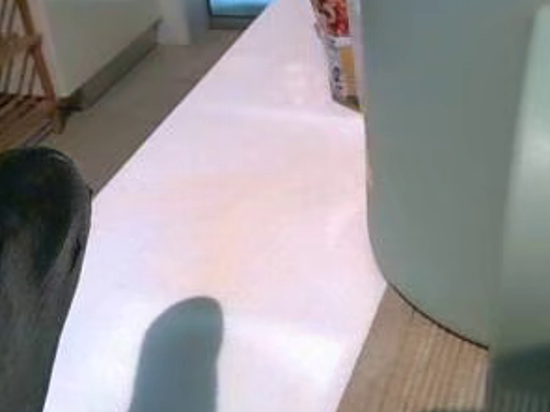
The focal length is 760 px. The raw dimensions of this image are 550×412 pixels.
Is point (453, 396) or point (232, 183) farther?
point (232, 183)

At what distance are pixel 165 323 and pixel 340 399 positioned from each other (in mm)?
41

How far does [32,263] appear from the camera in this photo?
8.1 centimetres

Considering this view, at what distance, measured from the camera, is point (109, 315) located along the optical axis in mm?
161

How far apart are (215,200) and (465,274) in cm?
7.6

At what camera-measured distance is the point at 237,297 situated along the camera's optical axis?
0.526ft

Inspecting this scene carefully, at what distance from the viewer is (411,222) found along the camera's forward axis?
14.0 centimetres

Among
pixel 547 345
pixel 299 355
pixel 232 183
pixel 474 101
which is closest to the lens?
pixel 547 345

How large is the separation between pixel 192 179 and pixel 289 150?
28 mm

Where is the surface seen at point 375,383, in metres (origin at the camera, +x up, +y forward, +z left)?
(-0.031, 0.137, -0.018)

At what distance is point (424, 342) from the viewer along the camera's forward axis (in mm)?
143

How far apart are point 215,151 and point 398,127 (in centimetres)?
8.6

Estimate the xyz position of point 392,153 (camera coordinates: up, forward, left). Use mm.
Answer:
(10, 138, -21)

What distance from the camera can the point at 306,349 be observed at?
0.146 m

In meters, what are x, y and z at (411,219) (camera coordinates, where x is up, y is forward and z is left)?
(-0.002, 0.140, -0.025)

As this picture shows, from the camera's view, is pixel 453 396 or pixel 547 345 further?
pixel 453 396

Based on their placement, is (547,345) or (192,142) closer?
(547,345)

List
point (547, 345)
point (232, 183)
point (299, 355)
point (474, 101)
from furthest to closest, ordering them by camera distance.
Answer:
point (232, 183)
point (299, 355)
point (474, 101)
point (547, 345)

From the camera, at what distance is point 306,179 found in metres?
0.193

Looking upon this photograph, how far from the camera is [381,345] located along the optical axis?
144mm

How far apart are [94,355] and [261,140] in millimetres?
82

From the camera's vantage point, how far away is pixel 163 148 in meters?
0.215
